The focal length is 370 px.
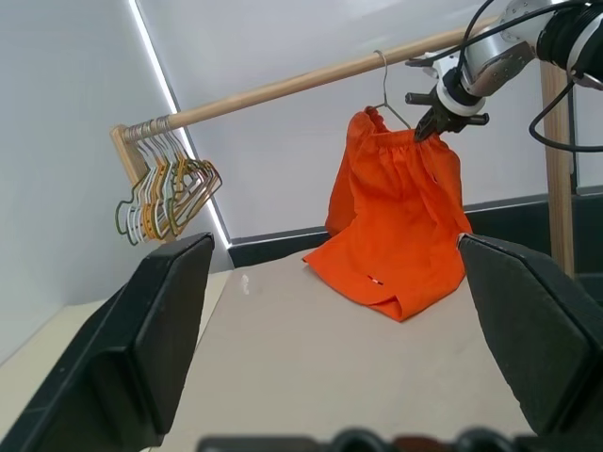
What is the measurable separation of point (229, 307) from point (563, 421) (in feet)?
1.90

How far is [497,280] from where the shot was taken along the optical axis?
0.281ft

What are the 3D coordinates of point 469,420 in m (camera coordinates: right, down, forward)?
(0.139, 0.161, 0.306)

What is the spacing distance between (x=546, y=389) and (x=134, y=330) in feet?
0.25

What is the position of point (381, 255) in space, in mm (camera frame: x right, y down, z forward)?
(132, 48, 621)

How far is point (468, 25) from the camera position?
1.481 feet

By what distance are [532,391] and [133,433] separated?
0.258 ft

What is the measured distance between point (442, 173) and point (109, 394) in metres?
0.59

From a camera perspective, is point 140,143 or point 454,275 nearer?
point 454,275

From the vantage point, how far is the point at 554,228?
63.1 centimetres

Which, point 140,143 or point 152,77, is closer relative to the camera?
point 140,143

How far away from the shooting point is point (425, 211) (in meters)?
0.65

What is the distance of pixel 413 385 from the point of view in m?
0.36

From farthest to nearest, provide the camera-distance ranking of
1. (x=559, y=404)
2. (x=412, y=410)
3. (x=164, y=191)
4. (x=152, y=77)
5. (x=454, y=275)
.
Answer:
1. (x=152, y=77)
2. (x=164, y=191)
3. (x=454, y=275)
4. (x=412, y=410)
5. (x=559, y=404)

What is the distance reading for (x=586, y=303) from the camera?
6.6 centimetres

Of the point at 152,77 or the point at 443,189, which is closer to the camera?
the point at 443,189

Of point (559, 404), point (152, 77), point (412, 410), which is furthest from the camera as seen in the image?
point (152, 77)

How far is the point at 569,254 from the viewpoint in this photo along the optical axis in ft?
2.12

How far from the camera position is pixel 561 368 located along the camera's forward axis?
0.07 metres

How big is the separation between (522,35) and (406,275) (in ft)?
1.06

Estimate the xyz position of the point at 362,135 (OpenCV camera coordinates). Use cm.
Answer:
(11.6, -17.6, 71.7)

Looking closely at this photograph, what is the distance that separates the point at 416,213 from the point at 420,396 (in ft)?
1.24

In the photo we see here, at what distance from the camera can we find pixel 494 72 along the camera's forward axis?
1.362 feet
